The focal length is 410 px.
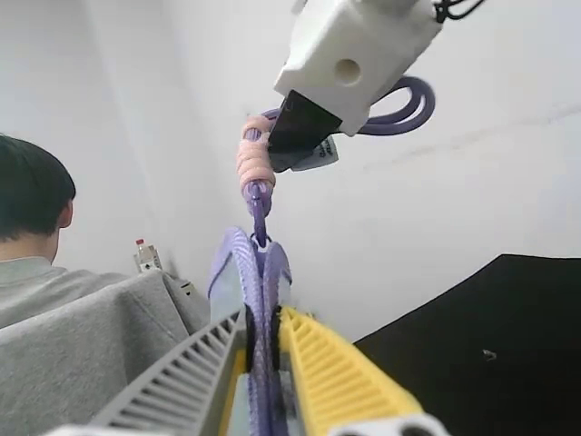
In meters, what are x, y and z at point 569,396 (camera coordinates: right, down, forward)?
(0.234, 0.148, 0.332)

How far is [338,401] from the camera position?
8.5cm

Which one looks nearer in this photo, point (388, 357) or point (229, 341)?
point (229, 341)

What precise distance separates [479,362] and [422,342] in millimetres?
80

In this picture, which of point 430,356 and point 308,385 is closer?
point 308,385

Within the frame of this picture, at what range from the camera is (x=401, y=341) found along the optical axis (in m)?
0.509

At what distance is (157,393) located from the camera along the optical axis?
0.280ft

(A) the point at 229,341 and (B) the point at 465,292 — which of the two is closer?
(A) the point at 229,341

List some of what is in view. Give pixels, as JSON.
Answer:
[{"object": "pouch", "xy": [241, 273]}]

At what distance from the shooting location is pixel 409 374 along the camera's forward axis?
43.5 centimetres

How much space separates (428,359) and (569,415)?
0.153 meters

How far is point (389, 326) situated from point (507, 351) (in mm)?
162

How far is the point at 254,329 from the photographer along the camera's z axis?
12.7cm

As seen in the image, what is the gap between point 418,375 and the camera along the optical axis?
1.411 feet

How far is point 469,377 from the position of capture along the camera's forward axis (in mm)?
400

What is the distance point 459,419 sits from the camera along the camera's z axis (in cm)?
34.9

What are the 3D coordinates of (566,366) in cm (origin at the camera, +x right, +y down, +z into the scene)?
(25.6, 13.7, 37.0)
